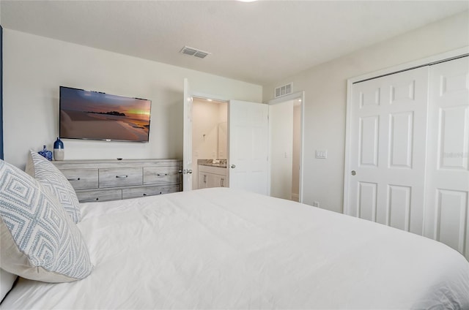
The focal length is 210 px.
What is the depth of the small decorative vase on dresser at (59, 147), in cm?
253.1
